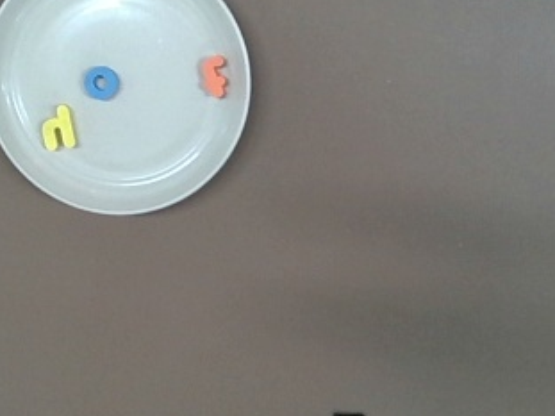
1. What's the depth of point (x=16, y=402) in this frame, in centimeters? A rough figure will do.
~59 cm
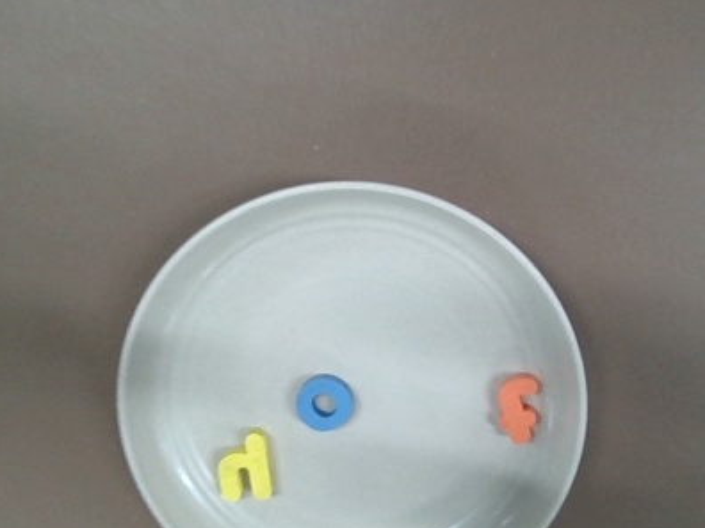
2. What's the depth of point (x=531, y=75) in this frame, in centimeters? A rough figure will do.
~29 cm
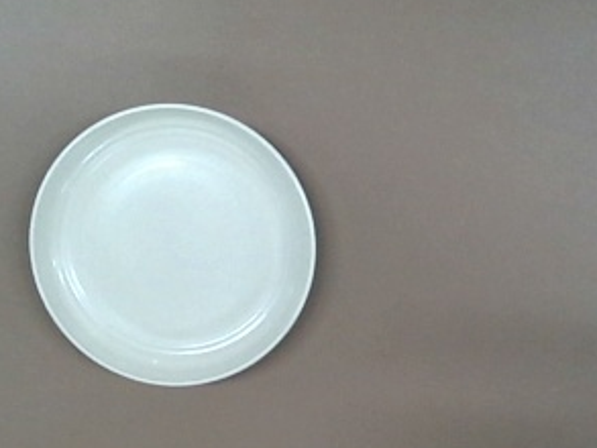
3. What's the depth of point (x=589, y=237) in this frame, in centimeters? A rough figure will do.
~58 cm
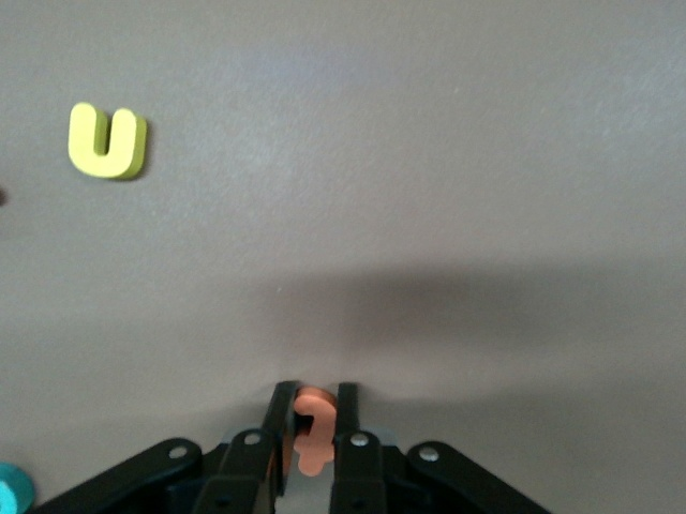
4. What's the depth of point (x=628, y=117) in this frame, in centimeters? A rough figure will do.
~15 cm
